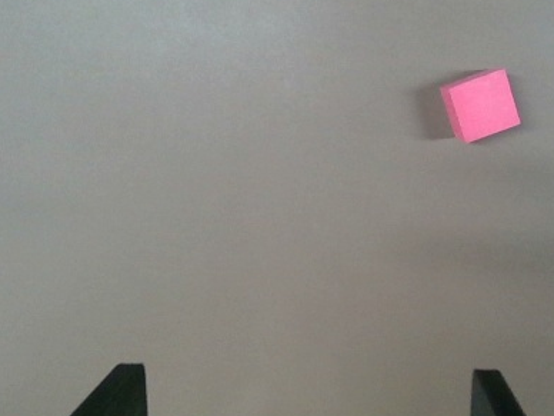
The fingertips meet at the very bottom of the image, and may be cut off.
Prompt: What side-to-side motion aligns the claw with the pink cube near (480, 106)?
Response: Right: 14.7 cm.

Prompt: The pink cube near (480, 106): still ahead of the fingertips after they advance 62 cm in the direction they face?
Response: No.

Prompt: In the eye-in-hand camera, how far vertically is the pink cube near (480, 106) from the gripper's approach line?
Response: Up: 11.2 cm.

